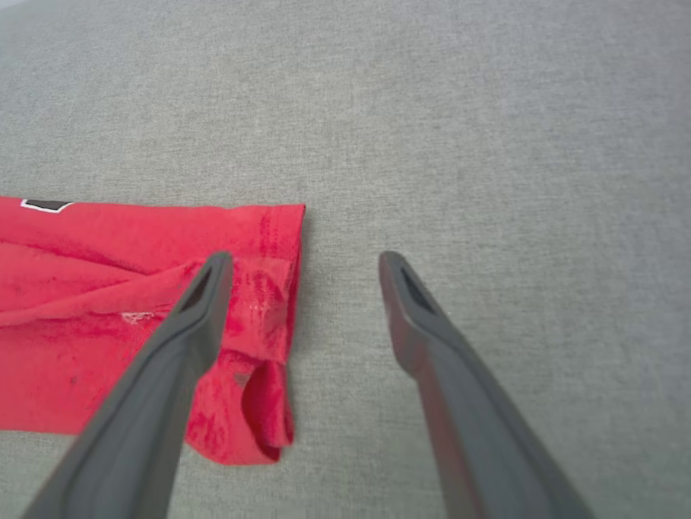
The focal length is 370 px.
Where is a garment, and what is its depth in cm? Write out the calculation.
Position in the image: (6, 295)
Endpoints: (50, 431), (59, 202)
Apparent size = sqrt((59 - 50)**2 + (431 - 202)**2) = 229 px
Actual size ~ 12.9 cm
Depth = focal length * actual size / apparent size = 370 * 12.9 / 229 = 20.8 cm
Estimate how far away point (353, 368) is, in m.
0.173
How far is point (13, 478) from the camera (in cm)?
20.1
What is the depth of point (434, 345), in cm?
7.7
